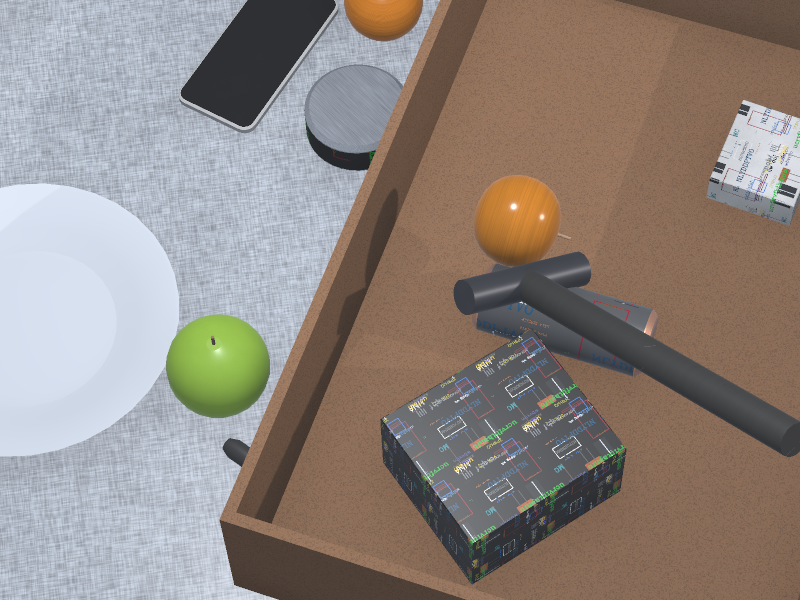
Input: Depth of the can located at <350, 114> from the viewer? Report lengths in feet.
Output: 6.0 feet.
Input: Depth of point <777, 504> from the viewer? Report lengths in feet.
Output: 5.5 feet.
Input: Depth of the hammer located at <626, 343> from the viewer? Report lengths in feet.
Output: 5.3 feet.
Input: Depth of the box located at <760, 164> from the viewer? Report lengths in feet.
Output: 5.9 feet.
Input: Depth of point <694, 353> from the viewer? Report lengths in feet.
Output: 5.7 feet.
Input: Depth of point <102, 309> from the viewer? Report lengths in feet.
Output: 5.8 feet.
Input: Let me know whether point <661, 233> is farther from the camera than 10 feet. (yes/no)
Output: No.
